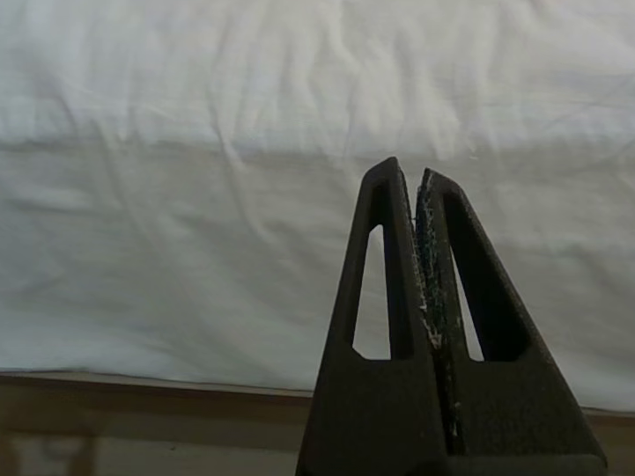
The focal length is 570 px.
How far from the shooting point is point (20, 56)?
0.365 m

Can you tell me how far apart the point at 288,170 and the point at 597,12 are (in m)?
0.210

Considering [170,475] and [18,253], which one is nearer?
[18,253]

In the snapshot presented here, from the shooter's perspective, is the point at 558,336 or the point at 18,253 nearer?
the point at 558,336

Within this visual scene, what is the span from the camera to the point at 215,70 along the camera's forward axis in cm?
34.2

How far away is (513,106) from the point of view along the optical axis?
0.982 feet

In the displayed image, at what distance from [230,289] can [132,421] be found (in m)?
0.462

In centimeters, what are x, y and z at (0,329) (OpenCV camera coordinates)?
(-24.3, 7.0, 46.9)

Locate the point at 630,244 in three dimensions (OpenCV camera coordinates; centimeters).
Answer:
(18.0, 0.4, 31.0)

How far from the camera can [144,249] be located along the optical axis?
387mm

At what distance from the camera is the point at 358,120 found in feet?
1.037

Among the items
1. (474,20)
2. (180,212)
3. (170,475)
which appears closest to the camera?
(474,20)

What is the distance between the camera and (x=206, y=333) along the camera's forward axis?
1.386 feet

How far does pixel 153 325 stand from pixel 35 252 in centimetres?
9.5

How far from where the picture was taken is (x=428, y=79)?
0.317 m

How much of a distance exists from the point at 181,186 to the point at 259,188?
0.160 ft

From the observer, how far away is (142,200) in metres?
0.364
